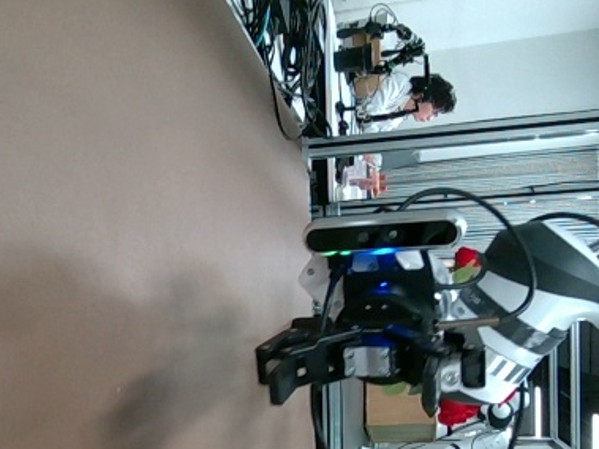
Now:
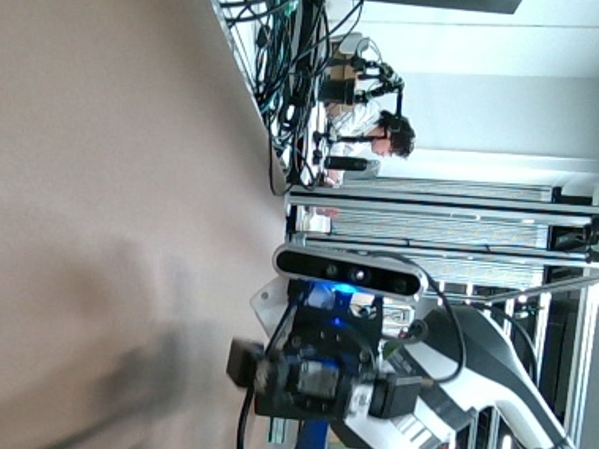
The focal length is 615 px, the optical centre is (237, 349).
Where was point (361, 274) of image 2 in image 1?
moved
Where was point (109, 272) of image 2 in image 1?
[47, 92]
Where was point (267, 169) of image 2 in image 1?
[273, 110]
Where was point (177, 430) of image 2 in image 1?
[177, 321]
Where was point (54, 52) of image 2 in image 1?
out of view
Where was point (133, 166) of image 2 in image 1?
out of view
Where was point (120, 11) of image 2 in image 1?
out of view
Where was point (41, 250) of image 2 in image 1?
out of view
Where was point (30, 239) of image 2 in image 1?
out of view
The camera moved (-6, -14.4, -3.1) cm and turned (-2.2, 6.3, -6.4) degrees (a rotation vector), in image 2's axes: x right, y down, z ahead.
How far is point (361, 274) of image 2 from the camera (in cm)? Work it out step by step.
Match in image 1: it moved, so can't triangulate
Depth by eye ≈ 42.1 cm
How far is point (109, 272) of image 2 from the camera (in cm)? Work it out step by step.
Match in image 1: (47, 92)
Lens distortion: small
Without the rotation = (47, 92) rotated by (2.2, -6.3, 6.4) degrees = (-1, 28)
Disparity in y = 28 - 272 = -244 px
Pixels from centre = 28 - 349 = -321 px
Depth = (focal length · move down - pixels from centre · move ahead) / disparity = (615 · (-14.4) - (-321) · (-3.1)) / (-244) = (-8856 - 995.1) / (-244) = -9851.1 / (-244) = 40.4 cm
